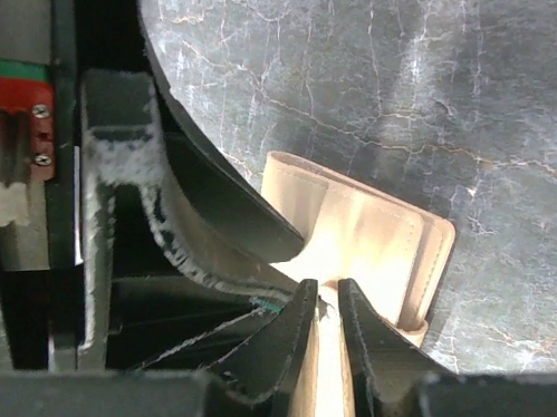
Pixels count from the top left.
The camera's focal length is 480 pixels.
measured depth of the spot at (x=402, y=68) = 163 mm
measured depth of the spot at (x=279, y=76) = 198 mm
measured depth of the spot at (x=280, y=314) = 108 mm
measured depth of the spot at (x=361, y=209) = 169 mm
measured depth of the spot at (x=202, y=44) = 221 mm
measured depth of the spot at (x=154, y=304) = 128 mm
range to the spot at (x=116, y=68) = 116 mm
